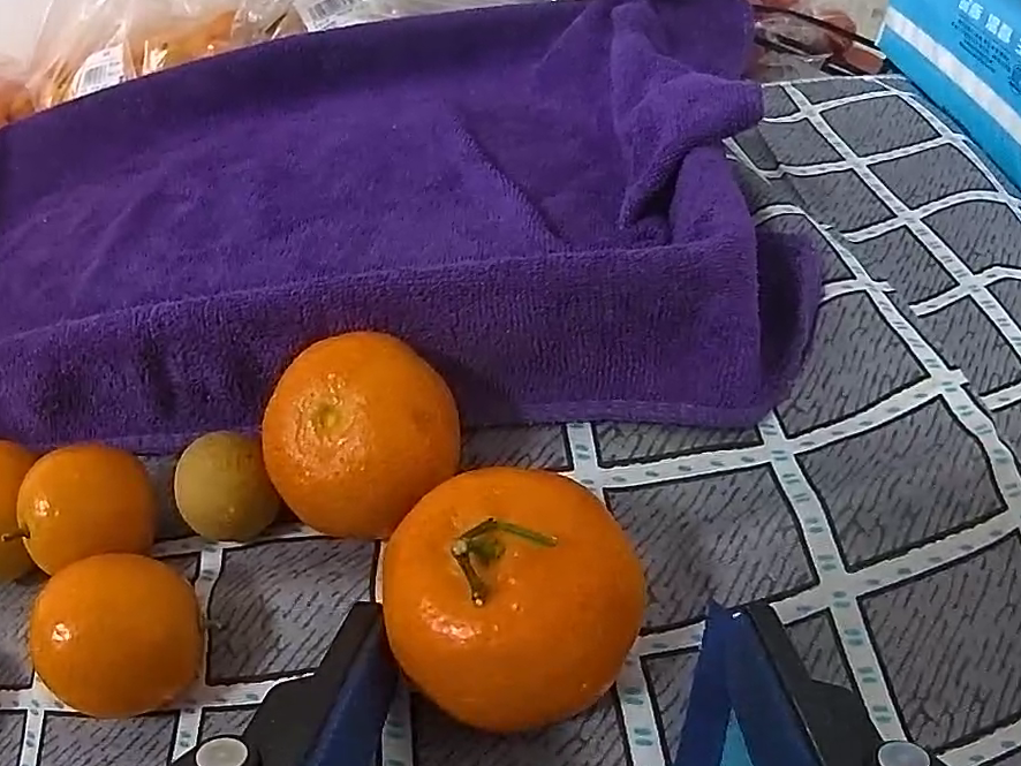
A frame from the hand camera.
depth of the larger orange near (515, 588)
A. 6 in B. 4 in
B
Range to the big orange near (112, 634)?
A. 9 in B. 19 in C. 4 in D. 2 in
C
